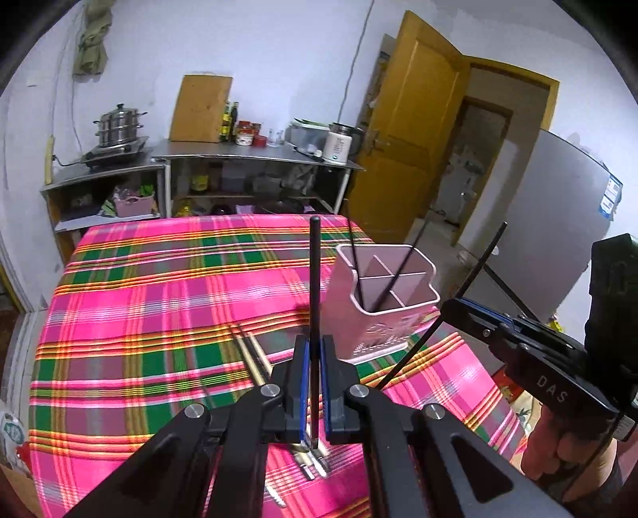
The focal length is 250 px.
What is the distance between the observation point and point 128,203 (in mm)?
893

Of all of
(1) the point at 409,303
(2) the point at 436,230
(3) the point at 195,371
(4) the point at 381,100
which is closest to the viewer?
(3) the point at 195,371

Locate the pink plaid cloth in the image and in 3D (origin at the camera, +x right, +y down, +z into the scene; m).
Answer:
[160,299], at (-0.249, 0.033, 0.333)

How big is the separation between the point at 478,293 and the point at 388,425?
1268 millimetres

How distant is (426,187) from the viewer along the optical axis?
187.6 cm

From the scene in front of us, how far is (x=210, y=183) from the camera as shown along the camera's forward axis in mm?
1358

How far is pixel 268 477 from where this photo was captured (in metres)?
0.194

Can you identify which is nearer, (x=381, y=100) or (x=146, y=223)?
(x=146, y=223)

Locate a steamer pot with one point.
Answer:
(118,124)

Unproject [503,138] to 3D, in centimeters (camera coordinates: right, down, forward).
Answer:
(217.1, -163.3, 185.3)

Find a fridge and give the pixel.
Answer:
(566,223)

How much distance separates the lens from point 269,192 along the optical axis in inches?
59.99

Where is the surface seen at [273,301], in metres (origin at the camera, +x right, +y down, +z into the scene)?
(-0.069, 0.037, 0.395)

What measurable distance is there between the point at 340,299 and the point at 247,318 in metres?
0.146

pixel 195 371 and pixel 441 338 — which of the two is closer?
pixel 195 371

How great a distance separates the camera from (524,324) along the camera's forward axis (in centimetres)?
12.6

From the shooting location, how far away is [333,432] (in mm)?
65

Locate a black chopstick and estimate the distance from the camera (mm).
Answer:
(315, 287), 106 mm

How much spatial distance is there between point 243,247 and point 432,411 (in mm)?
482

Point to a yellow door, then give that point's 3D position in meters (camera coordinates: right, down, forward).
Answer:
(415,148), at (0.739, -0.975, 1.533)

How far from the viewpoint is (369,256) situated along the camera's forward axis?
0.348 metres

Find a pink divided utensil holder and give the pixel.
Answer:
[388,305]

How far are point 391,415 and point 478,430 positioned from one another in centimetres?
37.6
